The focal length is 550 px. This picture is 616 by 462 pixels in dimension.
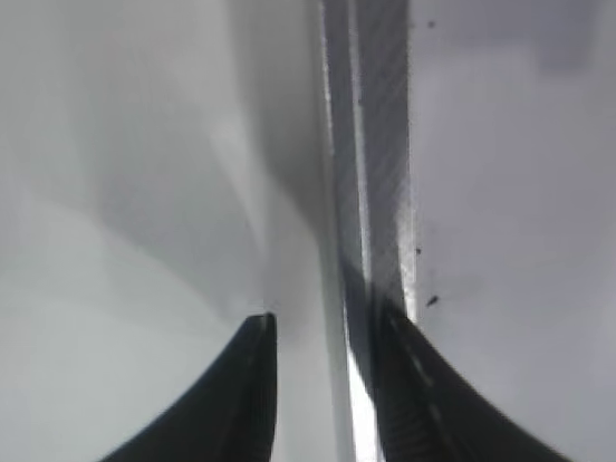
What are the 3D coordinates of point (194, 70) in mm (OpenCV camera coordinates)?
(-23, -32, 109)

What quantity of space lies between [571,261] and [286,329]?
70mm

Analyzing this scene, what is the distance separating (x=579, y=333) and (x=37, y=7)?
0.141m

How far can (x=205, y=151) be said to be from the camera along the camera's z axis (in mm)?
115

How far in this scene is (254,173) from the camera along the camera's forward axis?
0.388 feet

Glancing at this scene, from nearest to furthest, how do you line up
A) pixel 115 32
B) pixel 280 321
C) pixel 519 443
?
pixel 519 443 < pixel 115 32 < pixel 280 321

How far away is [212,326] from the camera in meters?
0.132

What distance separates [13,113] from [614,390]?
158 millimetres

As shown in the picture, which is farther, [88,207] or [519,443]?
[88,207]

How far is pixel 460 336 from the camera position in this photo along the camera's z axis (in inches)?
5.36

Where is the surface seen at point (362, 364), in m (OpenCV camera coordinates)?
(0.013, 0.032, 0.132)

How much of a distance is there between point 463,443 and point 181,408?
40mm

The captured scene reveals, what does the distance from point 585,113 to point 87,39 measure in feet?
0.334

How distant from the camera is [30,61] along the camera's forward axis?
106mm

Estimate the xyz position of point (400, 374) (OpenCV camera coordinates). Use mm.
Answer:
(16, 24, 95)

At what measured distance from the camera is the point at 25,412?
0.447 ft

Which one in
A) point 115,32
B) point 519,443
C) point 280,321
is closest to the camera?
point 519,443

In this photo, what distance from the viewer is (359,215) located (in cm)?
11.8

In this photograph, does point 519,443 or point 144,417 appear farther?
point 144,417

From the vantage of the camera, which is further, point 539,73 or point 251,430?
point 539,73

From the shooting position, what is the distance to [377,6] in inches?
4.11

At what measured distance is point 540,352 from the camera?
140 mm

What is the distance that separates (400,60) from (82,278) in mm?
83
